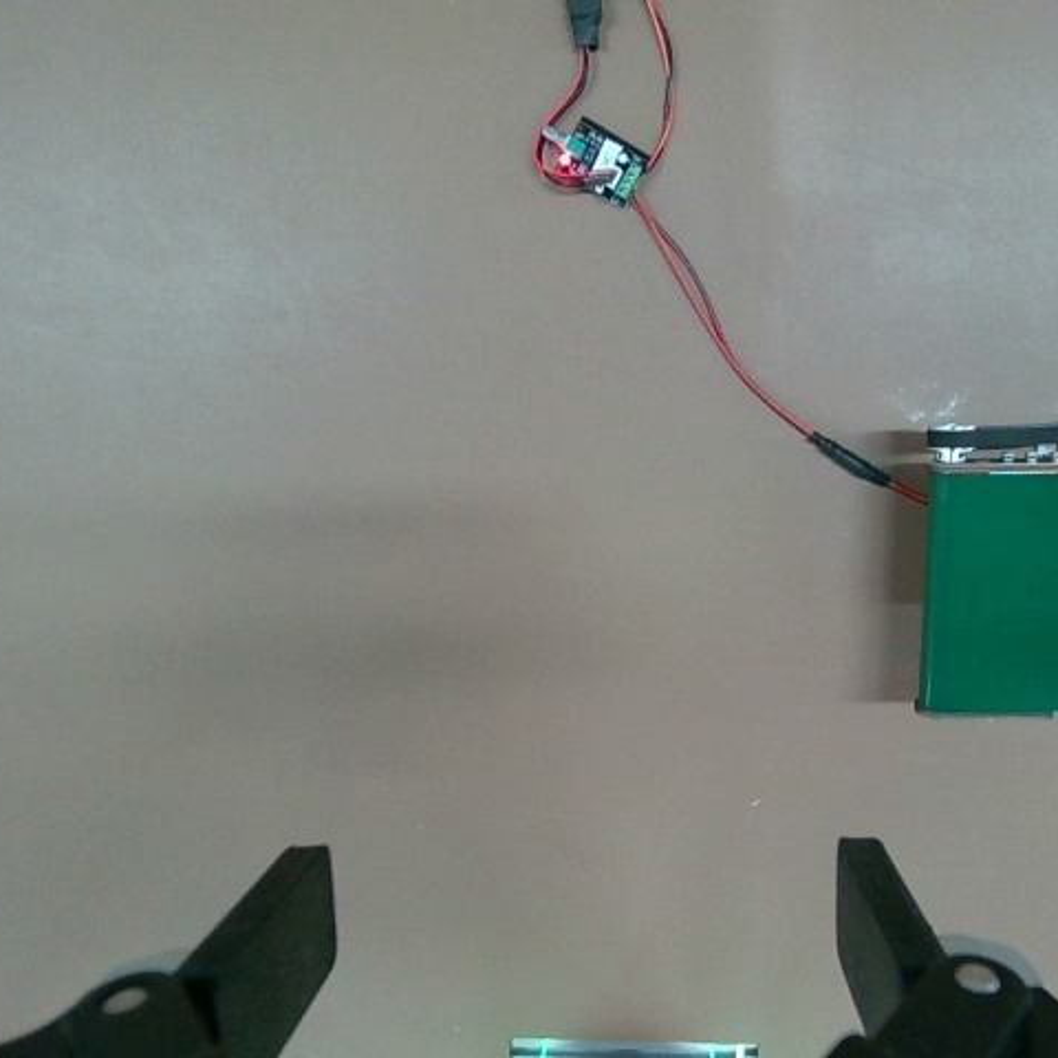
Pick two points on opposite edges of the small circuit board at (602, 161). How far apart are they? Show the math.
True size ≈ 4.9 cm
Opposite edges: (569, 139), (637, 184)
Size in pixels = sqrt((637 - 569)^2 + (184 - 139)^2) = 82 px
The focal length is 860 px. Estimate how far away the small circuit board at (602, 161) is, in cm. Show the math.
Distance = focal length * true size / size in pixels = 860 * 4.9 / 82 = 51.4 cm
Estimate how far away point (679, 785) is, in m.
0.619
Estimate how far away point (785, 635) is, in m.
0.591
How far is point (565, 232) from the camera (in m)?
0.539
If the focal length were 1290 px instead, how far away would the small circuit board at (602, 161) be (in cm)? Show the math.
Distance = focal length * true size / size in pixels = 1290 * 4.9 / 82 = 77.1 cm
